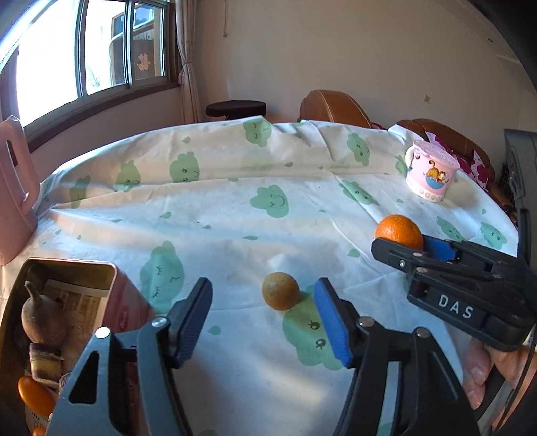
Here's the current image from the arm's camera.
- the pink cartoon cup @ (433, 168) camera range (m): 0.233
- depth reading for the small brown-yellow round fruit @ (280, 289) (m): 0.131
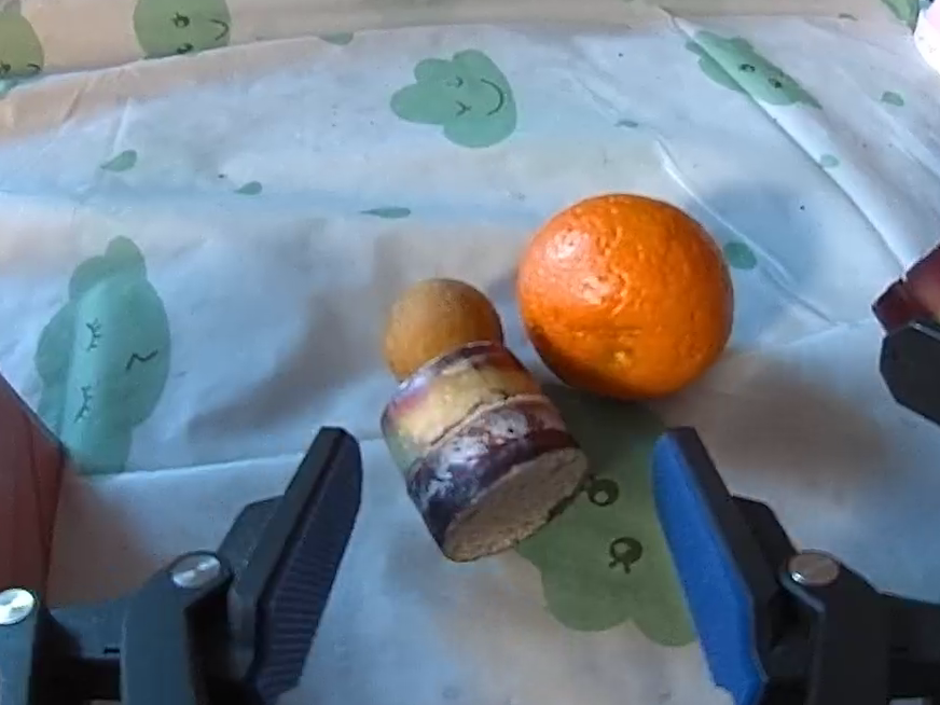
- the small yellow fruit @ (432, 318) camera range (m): 0.132
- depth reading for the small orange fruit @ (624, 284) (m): 0.125
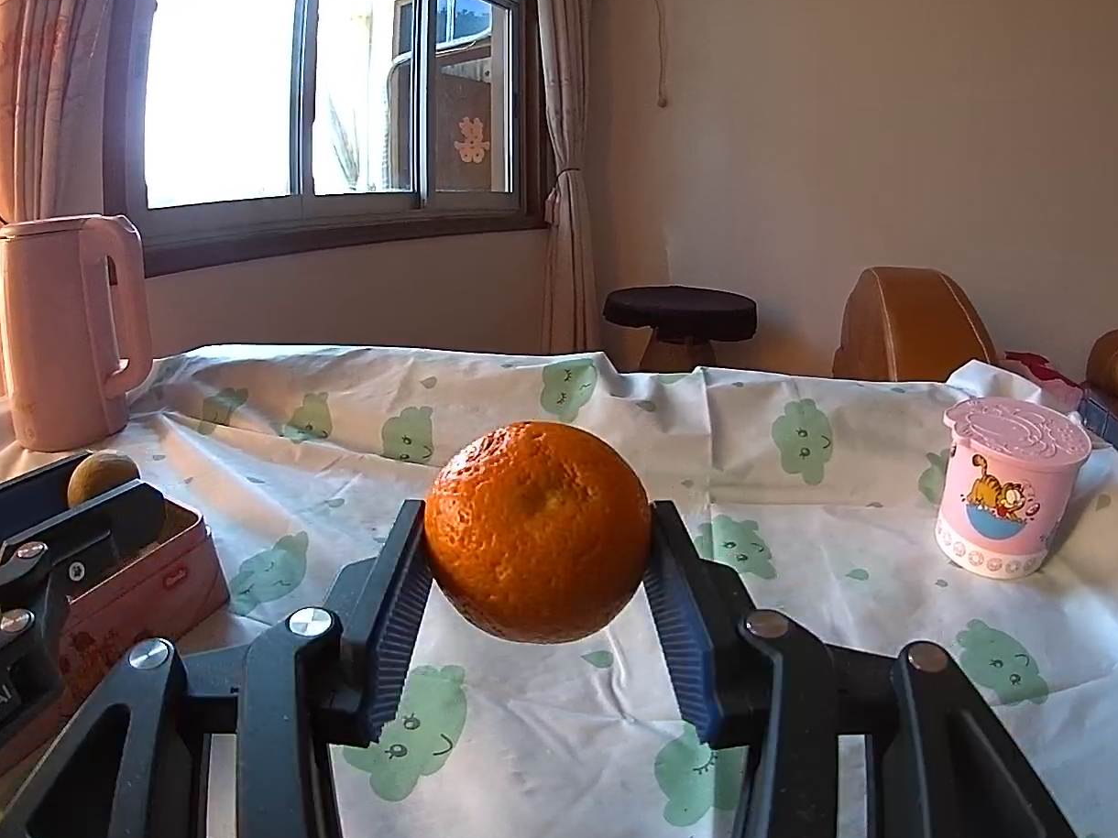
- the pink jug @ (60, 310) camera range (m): 0.372
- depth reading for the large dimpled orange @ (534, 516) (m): 0.096
